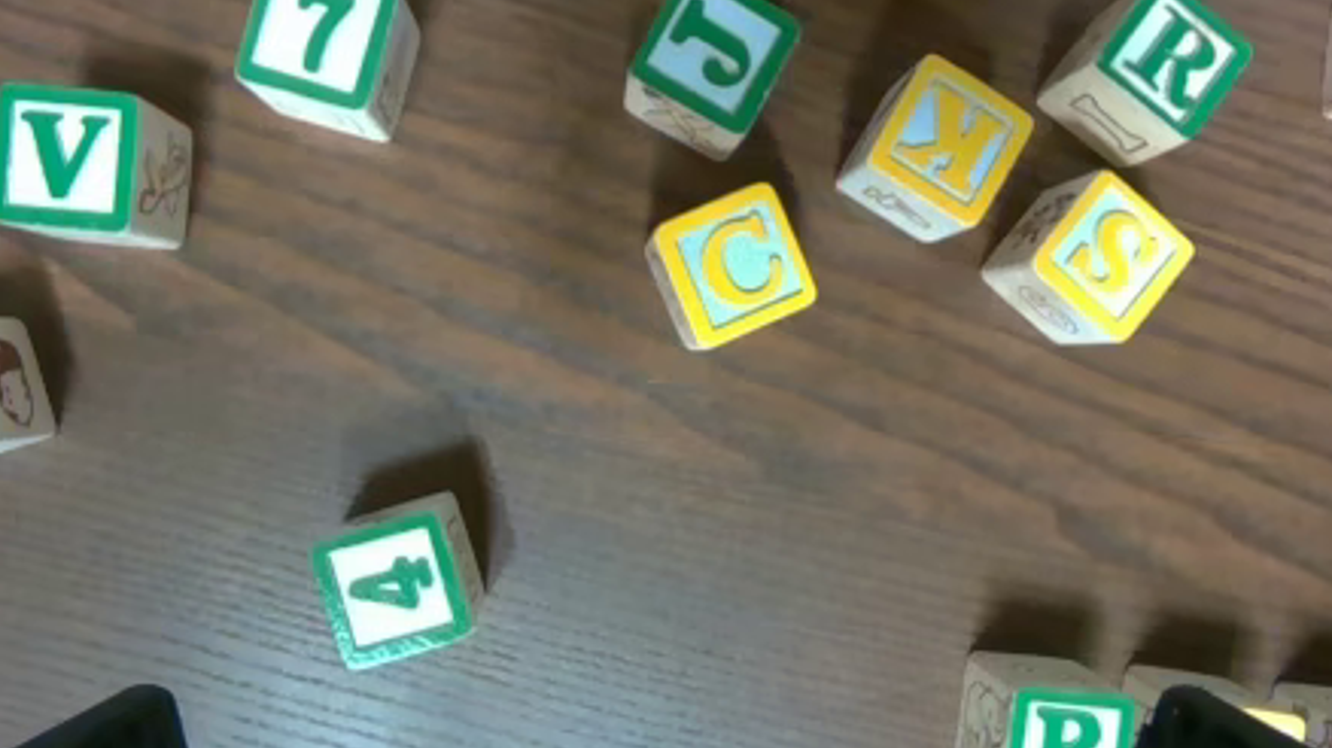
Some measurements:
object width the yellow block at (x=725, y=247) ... 0.031 meters
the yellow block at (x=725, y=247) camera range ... 0.223 meters
